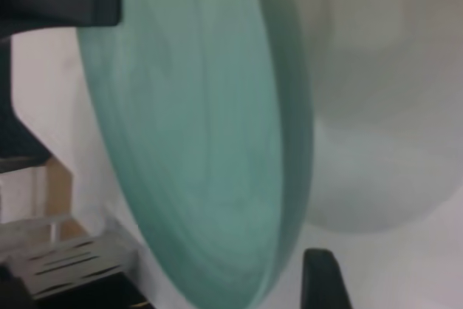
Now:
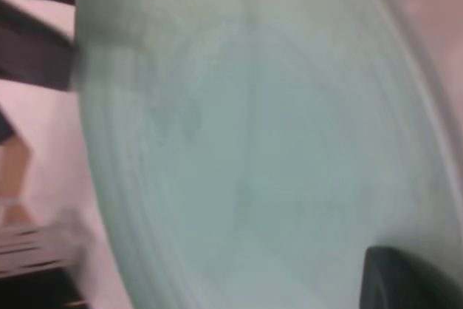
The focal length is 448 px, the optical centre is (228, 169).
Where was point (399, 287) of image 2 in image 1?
on the gripper
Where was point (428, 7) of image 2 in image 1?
out of view
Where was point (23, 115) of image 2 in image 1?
[57, 135]
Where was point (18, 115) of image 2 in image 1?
[51, 136]
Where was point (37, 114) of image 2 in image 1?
[68, 132]
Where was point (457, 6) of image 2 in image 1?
out of view
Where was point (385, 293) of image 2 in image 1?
on the gripper
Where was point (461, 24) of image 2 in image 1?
out of view
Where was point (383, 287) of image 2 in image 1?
on the gripper
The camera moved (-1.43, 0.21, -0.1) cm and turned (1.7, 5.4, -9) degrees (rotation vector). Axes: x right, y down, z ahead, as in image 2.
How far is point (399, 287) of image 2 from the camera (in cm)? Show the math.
In image 1: it moves with the camera, so can't triangulate
Depth by eye ~ 10.1 cm
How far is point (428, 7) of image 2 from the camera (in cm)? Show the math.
In image 1: out of view, so can't triangulate
Depth by eye ~ 24.6 cm
